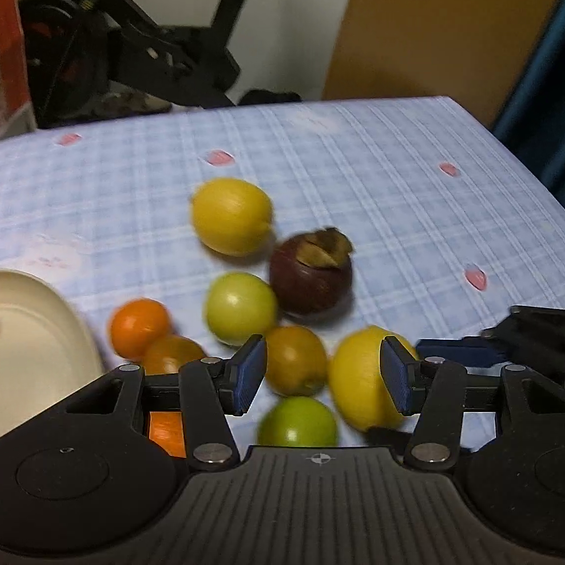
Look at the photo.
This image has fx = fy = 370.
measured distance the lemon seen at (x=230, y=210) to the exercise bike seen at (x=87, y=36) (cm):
96
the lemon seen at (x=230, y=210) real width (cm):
5
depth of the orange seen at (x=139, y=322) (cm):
18
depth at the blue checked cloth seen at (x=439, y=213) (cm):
32
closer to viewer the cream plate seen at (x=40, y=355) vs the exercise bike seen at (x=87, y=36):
cream plate
